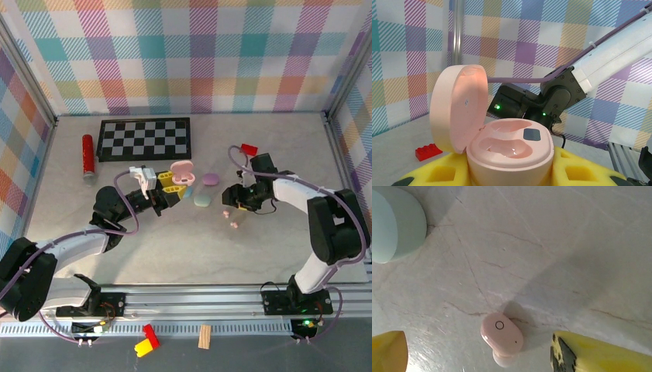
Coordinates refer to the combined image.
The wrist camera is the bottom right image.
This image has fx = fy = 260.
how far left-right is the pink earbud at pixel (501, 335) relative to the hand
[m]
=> right: 0.011 m
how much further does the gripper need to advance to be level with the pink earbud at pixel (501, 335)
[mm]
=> 20 mm
